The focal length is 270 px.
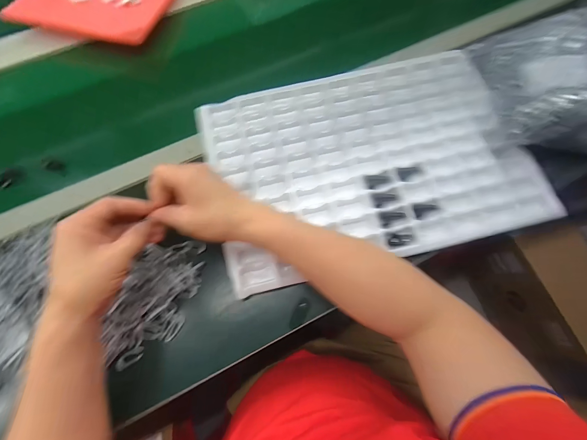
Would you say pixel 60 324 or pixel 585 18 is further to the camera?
pixel 585 18

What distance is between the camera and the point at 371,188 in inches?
15.54

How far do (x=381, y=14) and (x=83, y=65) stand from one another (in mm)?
864

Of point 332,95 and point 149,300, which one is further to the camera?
point 332,95

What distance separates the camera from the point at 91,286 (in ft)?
0.859

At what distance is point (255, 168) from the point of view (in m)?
0.414

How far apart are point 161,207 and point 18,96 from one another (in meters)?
0.525

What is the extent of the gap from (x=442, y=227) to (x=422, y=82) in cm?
25.6

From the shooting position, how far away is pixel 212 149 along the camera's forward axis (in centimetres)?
41.5

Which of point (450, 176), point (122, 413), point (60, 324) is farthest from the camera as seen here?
point (450, 176)

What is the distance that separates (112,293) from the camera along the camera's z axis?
0.910 ft

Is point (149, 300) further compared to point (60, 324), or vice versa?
point (149, 300)

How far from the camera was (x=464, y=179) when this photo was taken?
394mm

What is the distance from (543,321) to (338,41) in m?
1.122

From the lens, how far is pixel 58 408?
25.6 cm

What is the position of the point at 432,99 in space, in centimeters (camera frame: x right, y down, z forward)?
(22.7, -19.7, 43.9)

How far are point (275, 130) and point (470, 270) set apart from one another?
40.82 inches

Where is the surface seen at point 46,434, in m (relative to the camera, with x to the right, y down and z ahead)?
(-0.231, 0.201, 0.251)

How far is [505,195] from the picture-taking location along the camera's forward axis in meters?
0.385

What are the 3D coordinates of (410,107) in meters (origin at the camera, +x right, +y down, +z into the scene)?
(0.192, -0.185, 0.440)

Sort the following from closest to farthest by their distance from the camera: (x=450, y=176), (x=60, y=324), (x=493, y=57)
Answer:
(x=60, y=324) < (x=450, y=176) < (x=493, y=57)

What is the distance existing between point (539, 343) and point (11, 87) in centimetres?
148.6

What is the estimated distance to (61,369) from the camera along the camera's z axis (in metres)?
0.253
